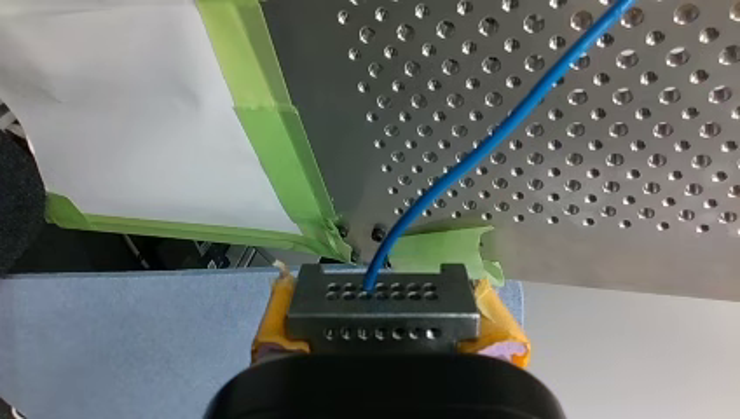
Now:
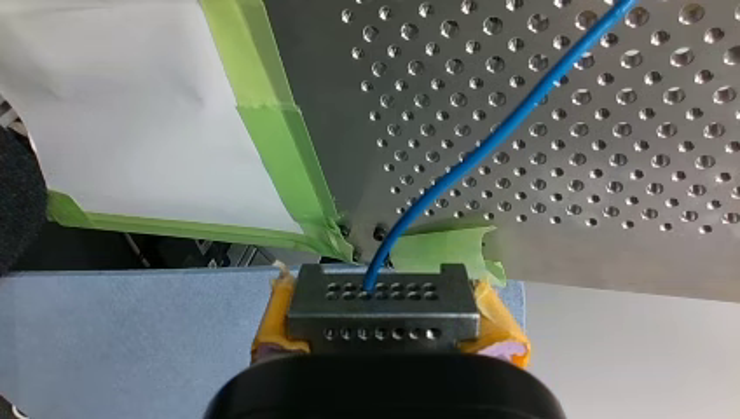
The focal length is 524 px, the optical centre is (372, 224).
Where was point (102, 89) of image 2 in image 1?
[99, 91]
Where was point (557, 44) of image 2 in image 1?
[553, 44]
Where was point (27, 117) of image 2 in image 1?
[24, 120]
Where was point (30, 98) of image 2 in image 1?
[29, 101]
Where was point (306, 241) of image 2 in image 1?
[304, 242]
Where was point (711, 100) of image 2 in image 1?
[706, 100]
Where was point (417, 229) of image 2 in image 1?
[417, 229]
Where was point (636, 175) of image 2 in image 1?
[632, 175]
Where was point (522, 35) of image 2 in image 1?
[518, 36]
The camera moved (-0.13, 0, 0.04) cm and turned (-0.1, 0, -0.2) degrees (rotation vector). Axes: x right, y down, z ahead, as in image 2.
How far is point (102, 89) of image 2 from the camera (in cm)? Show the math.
Same point in image 1: (99, 91)
Lens distortion: small
With the camera's turn undone = (99, 91) rotated by (0.1, 0, 0.2) degrees = (99, 89)
Shift in x = 99 − 102 = -3 px, too small to triangulate
Depth by eye ≈ 36.5 cm
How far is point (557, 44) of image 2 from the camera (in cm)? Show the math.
Same point in image 1: (553, 44)
Lens distortion: small
With the camera's turn undone = (553, 44) rotated by (0.1, 0, 0.2) degrees = (554, 44)
Shift in x = 554 − 557 = -3 px, too small to triangulate
Depth by eye ≈ 24.3 cm
